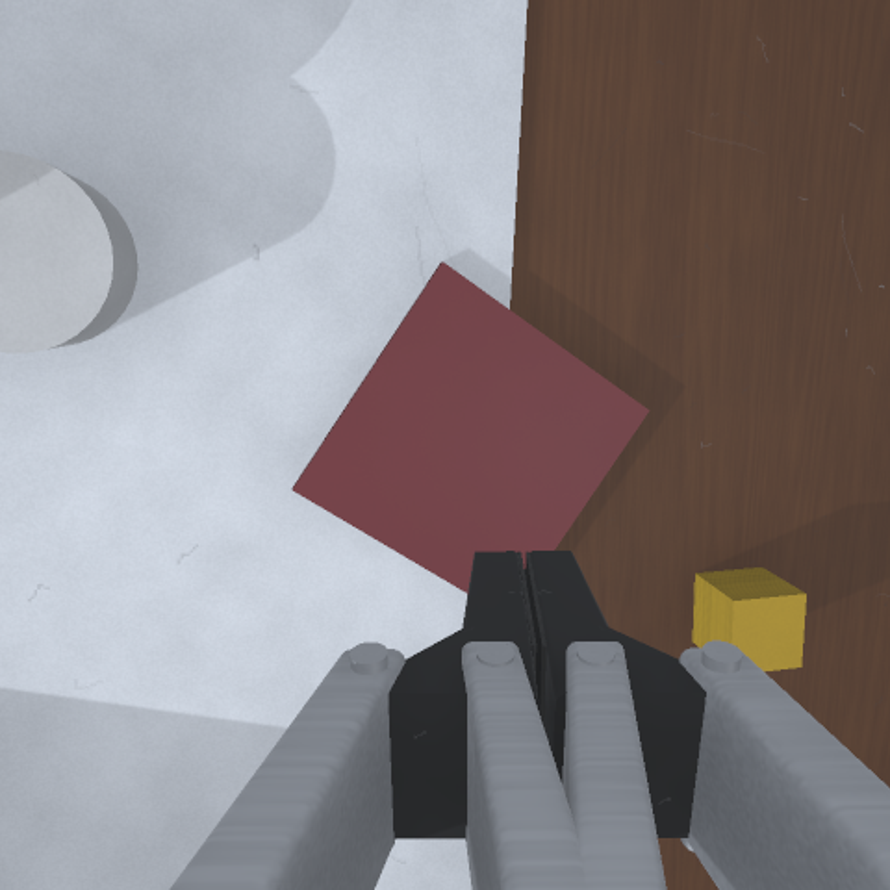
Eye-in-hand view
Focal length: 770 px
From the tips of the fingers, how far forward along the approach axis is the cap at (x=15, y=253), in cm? about 4.9 centimeters
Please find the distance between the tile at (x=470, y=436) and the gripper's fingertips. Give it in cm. about 7.9 centimeters
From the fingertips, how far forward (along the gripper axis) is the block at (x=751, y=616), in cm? about 7.0 centimeters
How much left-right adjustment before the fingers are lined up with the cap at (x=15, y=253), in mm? left 100 millimeters
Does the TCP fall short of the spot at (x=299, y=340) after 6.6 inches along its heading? no
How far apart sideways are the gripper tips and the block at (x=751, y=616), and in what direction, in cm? right 6.9 centimeters
